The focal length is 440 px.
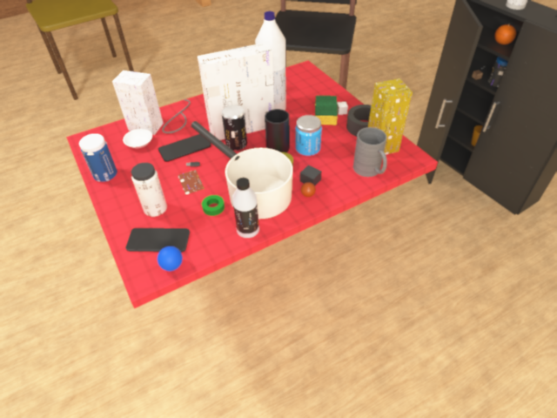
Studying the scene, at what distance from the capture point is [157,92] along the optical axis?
273.5cm

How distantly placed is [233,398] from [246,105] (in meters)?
0.954

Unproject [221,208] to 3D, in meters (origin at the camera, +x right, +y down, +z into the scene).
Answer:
(-0.147, -0.001, 1.126)

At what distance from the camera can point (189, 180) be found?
122.0 centimetres

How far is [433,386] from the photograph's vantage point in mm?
1470

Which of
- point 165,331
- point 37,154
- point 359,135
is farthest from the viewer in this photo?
point 37,154

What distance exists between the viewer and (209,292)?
1.739 metres

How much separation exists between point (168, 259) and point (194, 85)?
2.038 meters

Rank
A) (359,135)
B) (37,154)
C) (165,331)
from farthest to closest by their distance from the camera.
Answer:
1. (37,154)
2. (165,331)
3. (359,135)

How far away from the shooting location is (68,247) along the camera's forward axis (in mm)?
1907

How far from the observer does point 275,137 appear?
4.059 ft

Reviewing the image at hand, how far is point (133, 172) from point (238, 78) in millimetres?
404

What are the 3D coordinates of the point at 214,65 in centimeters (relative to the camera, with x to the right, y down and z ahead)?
(-17.1, -38.3, 116.5)

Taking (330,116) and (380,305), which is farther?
(380,305)

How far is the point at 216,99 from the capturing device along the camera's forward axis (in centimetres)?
123.9

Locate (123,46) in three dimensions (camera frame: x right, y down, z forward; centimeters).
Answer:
(-94.9, -99.2, 266.3)

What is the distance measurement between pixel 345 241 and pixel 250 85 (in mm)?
898

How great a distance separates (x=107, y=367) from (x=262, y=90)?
109.4cm

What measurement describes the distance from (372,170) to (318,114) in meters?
0.279

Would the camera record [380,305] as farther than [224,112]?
Yes

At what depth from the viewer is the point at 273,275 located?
1.786 m

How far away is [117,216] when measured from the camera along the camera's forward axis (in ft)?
3.722

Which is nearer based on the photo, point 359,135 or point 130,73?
point 359,135
